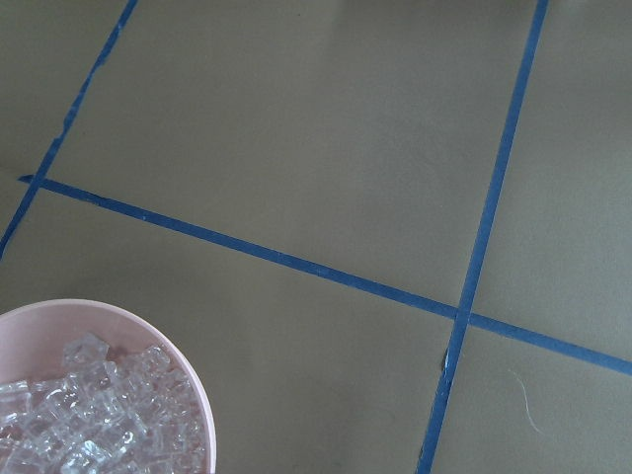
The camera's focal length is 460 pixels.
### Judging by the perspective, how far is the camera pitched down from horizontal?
74°.

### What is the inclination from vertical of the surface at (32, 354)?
20°.

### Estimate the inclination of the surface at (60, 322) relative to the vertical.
15°.

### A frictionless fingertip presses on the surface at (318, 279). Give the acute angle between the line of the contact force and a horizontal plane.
90°.

